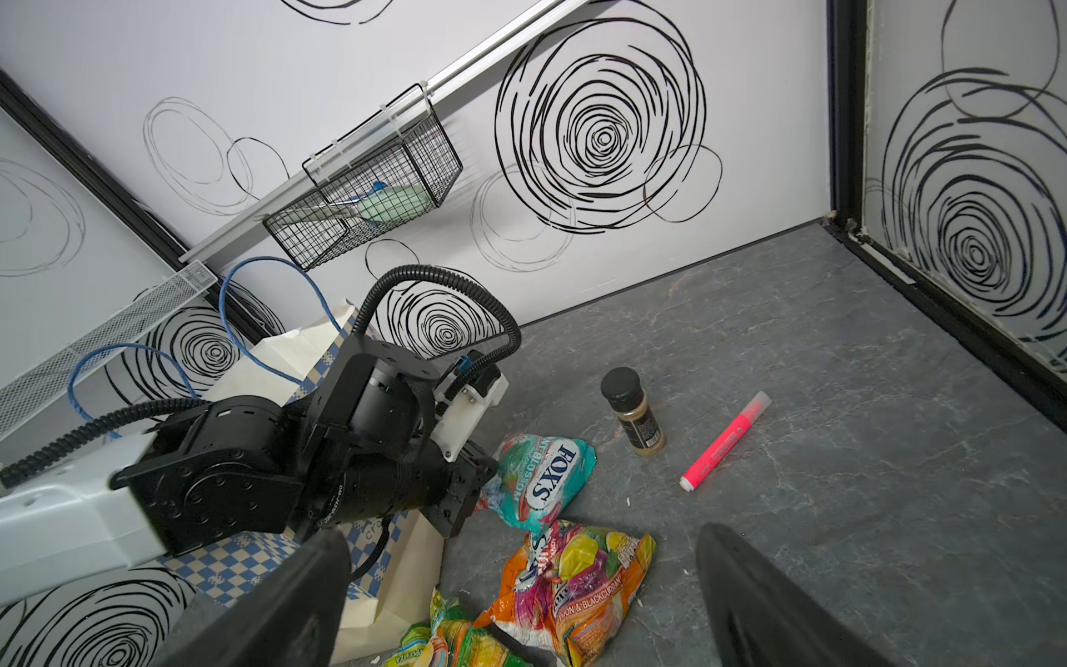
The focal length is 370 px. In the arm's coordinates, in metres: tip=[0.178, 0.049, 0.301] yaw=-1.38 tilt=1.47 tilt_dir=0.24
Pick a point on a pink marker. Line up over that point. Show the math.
Pink marker: pixel (724, 443)
Where the gripper would land: below the picture
Gap right in the picture ≈ 0.094 m
Gap up in the picture ≈ 0.211 m
Picture right, in the arm's axes = (cos(yaw), sin(yaw)) = (cos(-1.38), sin(-1.38)) = (0.190, -0.982)
Picture up, in the arm's axes = (-sin(yaw), cos(yaw)) = (0.982, 0.190)
Move = gap right · picture right + gap up · picture up = 0.094 · (0.190, -0.982) + 0.211 · (0.982, 0.190) = (0.225, -0.052) m
Target = tip + move = (0.178, 0.049) + (0.225, -0.052) = (0.403, -0.003) m
Distance to move = √(0.225² + (-0.052)²) = 0.231 m
Lined up to begin with (within 0.02 m)? 0.231 ≥ 0.02, so no
